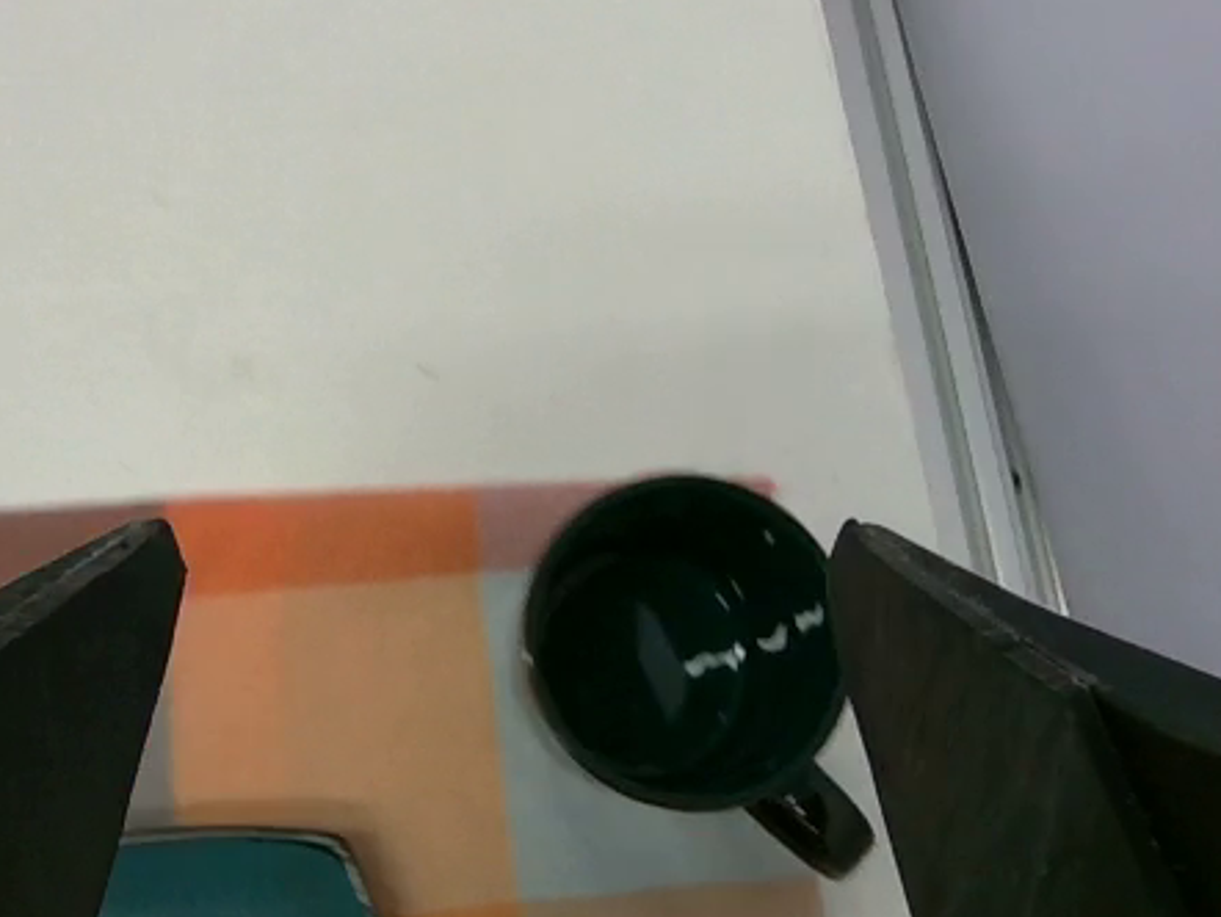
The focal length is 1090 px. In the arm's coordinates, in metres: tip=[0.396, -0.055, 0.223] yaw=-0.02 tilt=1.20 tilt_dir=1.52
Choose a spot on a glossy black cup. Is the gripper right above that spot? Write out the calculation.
Glossy black cup: at (680, 655)
Where the gripper would land: (450, 678)
Error right in the picture ≈ 0.076 m
Error up in the picture ≈ 0.008 m
Picture right, in the arm's axes = (cos(yaw), sin(yaw)) = (cos(-0.02), sin(-0.02)) = (1.000, -0.020)
Picture up, in the arm's axes = (-sin(yaw), cos(yaw)) = (0.020, 1.000)
Move = error right * picture right + error up * picture up = 0.076 * (1.000, -0.020) + 0.008 * (0.020, 1.000) = (0.076, 0.006) m
Target = tip + move = (0.396, -0.055) + (0.076, 0.006) = (0.472, -0.049) m
Length of the move = sqrt(0.076^2 + 0.006^2) = 0.076 m
Lined up (within 0.02 m)? 0.076 >= 0.02, so no
